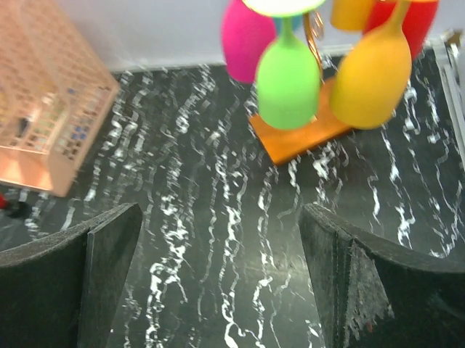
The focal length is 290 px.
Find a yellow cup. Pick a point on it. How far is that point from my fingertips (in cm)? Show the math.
Where the fingertips would meet: at (217, 208), depth: about 14.9 cm
Yellow cup: at (349, 14), depth: about 40.3 cm
Ahead = object depth - fingertip depth = 40.3 - 14.9 = 25.4 cm
Right of the fingertips: about 17.5 cm
Down from the fingertips: about -24.8 cm
Straight-line distance = sqrt(ahead^2 + right^2 + down^2) = sqrt(25.4^2 + 17.5^2 + (-24.8)^2) = 39.6 cm
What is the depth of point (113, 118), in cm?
69.6
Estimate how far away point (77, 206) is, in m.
0.608
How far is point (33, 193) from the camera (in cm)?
64.8
